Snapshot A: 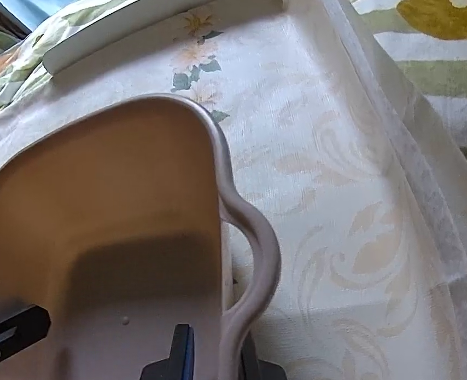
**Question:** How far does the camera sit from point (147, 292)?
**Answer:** 0.137 metres

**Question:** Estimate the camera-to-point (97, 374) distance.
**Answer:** 0.124 metres

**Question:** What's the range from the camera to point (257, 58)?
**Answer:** 0.191 metres

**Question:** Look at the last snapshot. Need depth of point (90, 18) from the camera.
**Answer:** 0.775 metres

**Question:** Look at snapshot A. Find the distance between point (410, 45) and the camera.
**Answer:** 0.376 metres

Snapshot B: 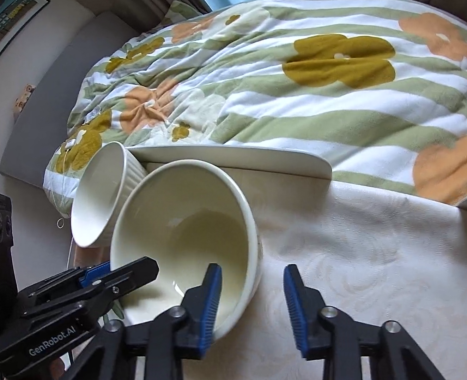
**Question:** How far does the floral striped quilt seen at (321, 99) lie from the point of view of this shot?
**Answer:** 0.342 metres

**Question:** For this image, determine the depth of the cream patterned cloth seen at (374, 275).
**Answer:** 0.099 metres

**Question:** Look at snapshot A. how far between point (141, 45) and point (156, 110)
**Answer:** 0.165 metres

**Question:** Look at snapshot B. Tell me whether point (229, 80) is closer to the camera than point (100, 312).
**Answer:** No

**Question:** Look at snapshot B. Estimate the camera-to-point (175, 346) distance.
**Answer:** 0.058 metres

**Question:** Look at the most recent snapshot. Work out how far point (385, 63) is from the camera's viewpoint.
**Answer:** 0.309 metres

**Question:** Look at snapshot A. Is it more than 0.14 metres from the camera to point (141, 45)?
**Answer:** Yes

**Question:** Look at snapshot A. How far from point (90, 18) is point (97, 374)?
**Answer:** 0.916 metres

